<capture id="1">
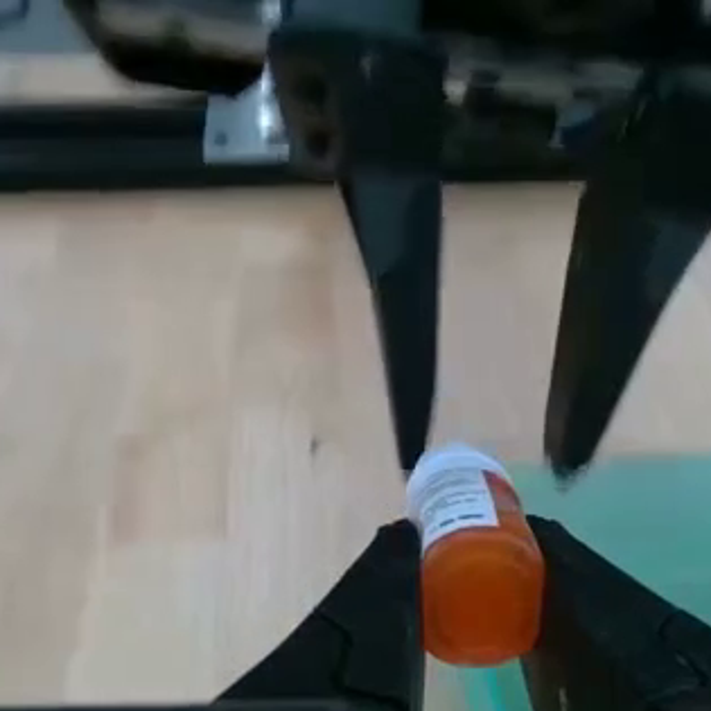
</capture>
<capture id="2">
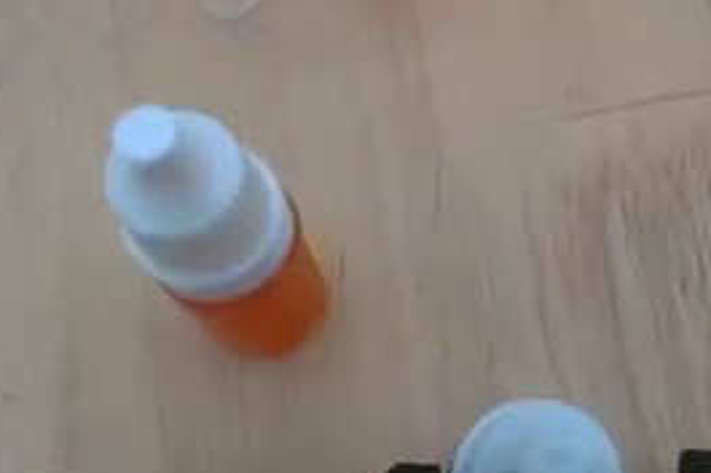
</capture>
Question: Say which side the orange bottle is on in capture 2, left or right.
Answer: left

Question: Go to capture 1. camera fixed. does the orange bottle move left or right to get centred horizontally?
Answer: left

